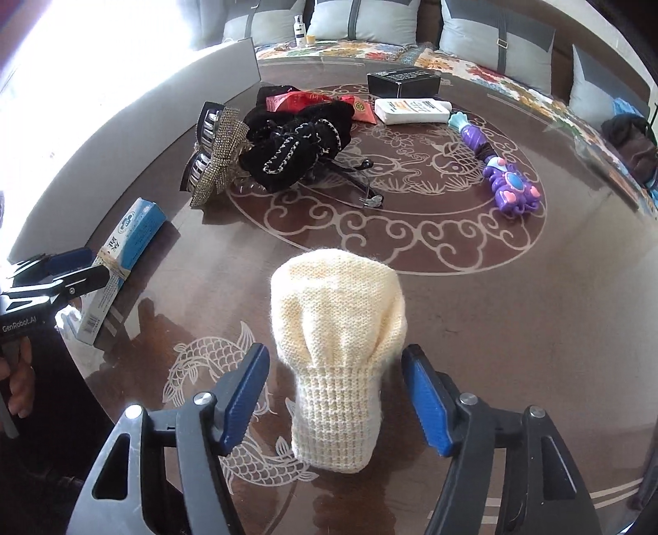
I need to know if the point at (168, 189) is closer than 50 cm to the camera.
Yes.
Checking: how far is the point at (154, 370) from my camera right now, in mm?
Roughly 136 mm.
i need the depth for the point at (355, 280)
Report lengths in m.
Roughly 0.106 m.
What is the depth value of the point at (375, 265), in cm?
Roughly 11.0 cm.
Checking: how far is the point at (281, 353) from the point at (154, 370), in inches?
Roughly 4.4 in.
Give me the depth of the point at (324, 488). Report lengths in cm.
Roughly 10.4 cm.
